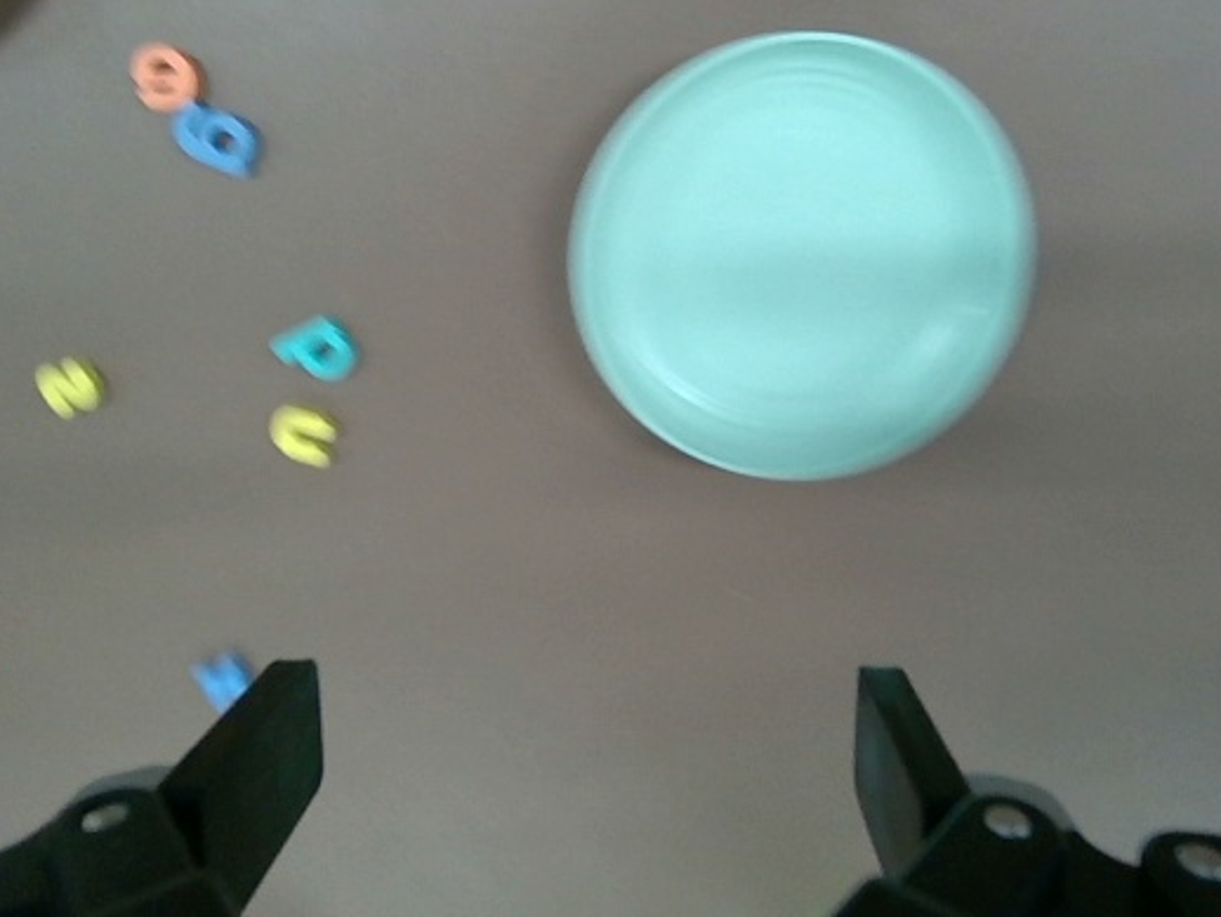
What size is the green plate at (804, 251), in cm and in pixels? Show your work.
Real size ~ 20.5 cm
Edges: (569, 255), (1035, 255)
Size in pixels = 1035 - 569 = 466 px
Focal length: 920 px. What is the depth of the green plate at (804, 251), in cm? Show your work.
Depth = focal length * real size / size in pixels = 920 * 20.5 / 466 = 40.5 cm
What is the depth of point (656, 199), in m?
0.404
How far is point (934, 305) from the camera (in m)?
0.424
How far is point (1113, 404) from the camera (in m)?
0.450
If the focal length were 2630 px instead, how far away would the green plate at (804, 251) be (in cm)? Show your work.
Depth = focal length * real size / size in pixels = 2630 * 20.5 / 466 = 115.7 cm
